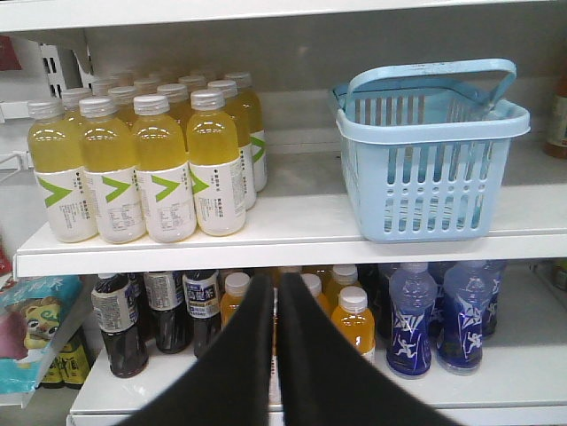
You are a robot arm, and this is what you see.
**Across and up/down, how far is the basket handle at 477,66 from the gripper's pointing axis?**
21.2 centimeters to the right, then 3.1 centimeters up

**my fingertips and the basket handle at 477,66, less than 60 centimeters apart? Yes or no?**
yes

